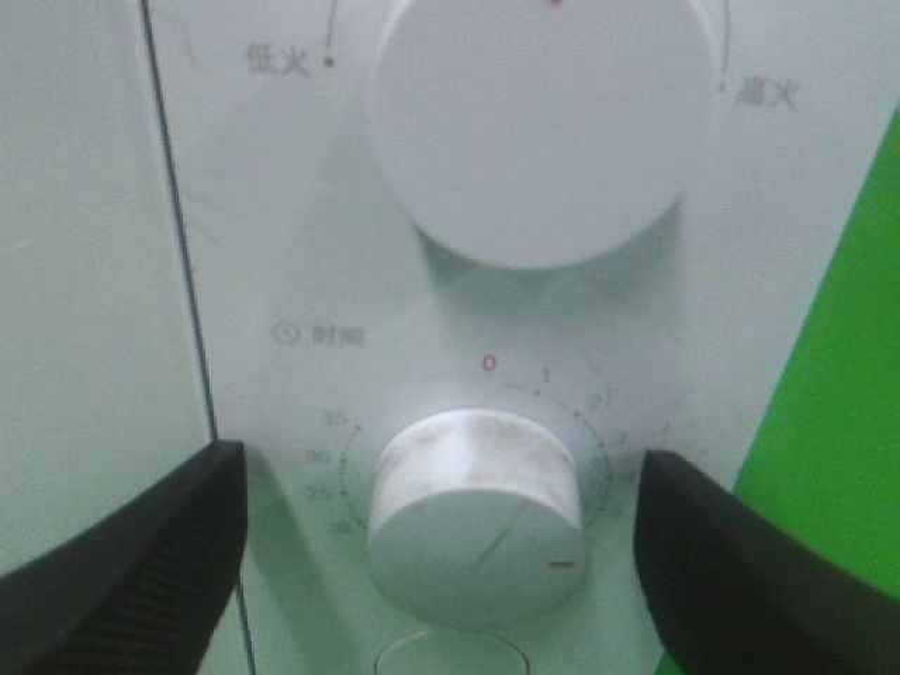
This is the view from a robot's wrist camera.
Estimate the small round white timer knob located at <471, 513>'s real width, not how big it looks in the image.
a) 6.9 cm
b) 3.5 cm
b) 3.5 cm
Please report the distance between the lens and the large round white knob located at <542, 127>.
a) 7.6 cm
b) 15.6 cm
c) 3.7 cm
a) 7.6 cm
